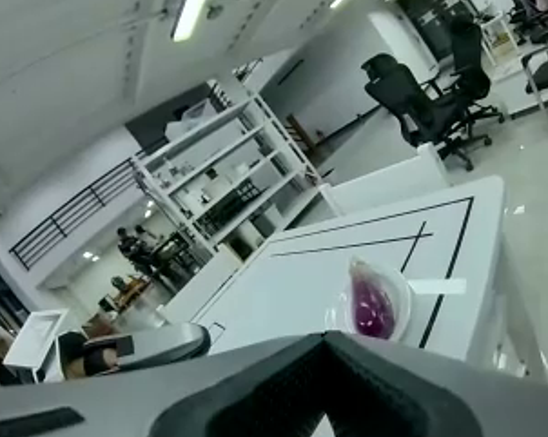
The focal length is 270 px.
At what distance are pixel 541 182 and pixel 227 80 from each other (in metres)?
3.82

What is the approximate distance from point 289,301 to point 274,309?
1.47 inches

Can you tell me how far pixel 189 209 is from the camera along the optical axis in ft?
9.87

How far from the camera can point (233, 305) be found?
2.175 ft

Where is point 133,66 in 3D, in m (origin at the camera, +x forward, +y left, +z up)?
(2.576, 1.527, 1.556)

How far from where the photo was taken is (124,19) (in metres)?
1.95

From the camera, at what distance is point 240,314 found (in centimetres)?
58.9

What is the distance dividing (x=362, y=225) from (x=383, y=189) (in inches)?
3.68

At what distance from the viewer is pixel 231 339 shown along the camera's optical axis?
20.54 inches

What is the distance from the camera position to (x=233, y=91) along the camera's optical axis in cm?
370.1

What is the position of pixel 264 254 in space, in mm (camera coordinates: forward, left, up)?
(827, 31, -109)

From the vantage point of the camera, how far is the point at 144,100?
3.27 metres

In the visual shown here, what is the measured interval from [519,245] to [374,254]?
40.41 inches

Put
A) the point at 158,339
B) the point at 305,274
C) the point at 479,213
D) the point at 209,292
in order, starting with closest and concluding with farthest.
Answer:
the point at 158,339, the point at 479,213, the point at 305,274, the point at 209,292

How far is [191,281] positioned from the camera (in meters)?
0.97

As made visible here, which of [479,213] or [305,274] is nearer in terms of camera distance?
[479,213]

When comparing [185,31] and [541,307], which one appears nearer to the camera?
[541,307]

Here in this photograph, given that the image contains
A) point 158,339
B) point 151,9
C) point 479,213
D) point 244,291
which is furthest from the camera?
point 151,9

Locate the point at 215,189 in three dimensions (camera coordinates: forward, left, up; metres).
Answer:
(3.243, 0.697, 0.336)

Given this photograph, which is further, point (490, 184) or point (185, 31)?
point (185, 31)

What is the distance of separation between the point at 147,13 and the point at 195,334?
2.62 m

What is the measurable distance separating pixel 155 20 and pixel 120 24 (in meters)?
0.30

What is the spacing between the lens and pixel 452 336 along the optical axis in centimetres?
20.7
